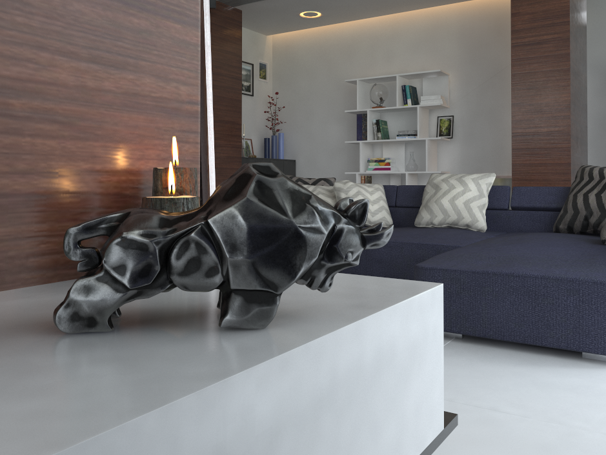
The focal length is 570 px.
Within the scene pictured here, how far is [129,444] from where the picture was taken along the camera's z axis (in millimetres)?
326

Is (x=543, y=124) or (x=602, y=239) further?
(x=543, y=124)

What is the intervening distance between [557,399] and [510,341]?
0.60 meters

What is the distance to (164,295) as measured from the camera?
67cm

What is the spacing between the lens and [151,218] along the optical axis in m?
0.50

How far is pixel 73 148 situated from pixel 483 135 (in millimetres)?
5739

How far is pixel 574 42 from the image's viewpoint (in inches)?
180

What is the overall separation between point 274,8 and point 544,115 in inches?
124

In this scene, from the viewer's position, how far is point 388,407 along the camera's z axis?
61 centimetres

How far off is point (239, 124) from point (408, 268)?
3513mm

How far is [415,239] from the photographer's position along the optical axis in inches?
131

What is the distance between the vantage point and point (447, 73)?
6.05m

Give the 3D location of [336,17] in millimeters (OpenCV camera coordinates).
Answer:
(392, -2445, 6455)

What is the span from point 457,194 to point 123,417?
3.65 meters

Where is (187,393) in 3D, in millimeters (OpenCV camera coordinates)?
(-72, 102, 366)

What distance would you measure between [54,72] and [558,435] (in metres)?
1.42

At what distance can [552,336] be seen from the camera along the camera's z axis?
82.7 inches

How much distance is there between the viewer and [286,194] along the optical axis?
0.51 metres

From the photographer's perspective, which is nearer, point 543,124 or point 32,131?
point 32,131

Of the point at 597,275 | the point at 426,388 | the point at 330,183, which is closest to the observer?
the point at 426,388

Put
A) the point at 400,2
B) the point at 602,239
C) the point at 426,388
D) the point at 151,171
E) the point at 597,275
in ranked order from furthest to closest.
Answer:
1. the point at 400,2
2. the point at 602,239
3. the point at 597,275
4. the point at 151,171
5. the point at 426,388

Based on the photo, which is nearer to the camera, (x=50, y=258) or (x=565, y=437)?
(x=50, y=258)

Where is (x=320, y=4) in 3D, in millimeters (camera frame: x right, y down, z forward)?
(189, -2406, 5972)
